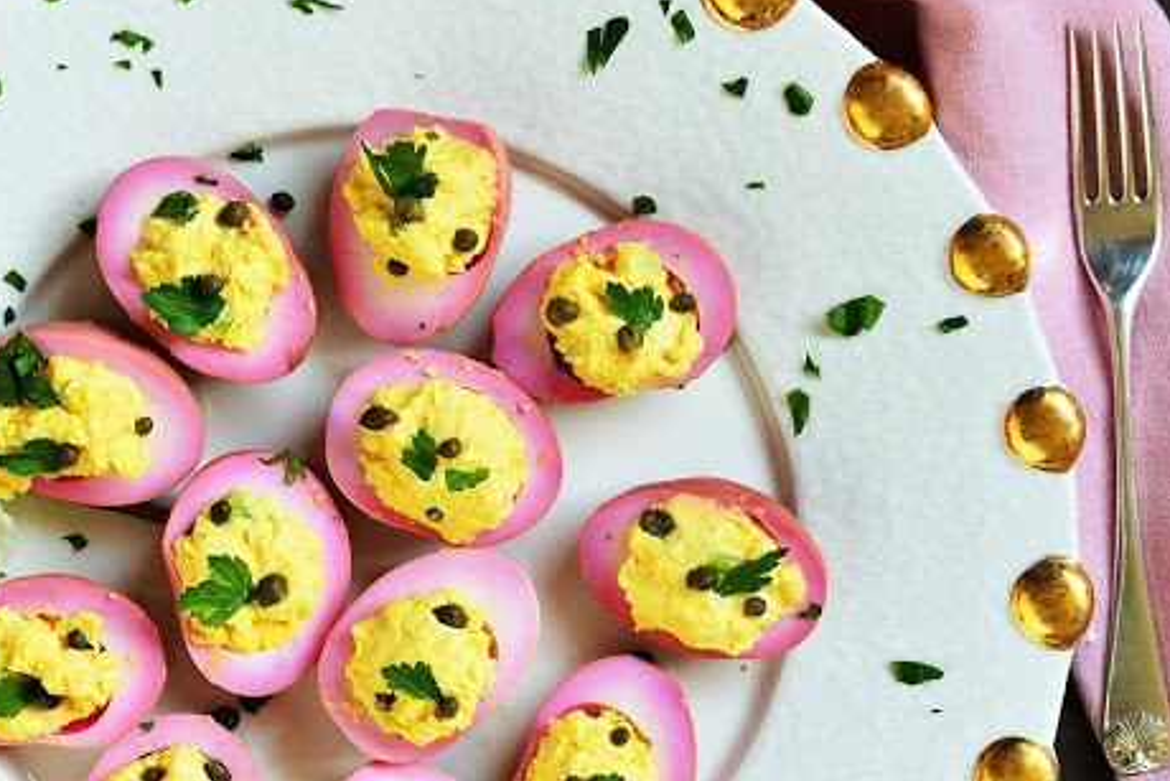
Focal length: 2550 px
Prompt: Work out how long the fork handle at (1130, 609) is. Round it.
Response: around 11cm

Prompt: Let me know the depth of the fork handle at (1130, 609). Round it.
Response: around 61cm

Prompt: Along whichever side is longest, how long is the silver fork at (1122, 281)? Round it.
Response: around 18cm

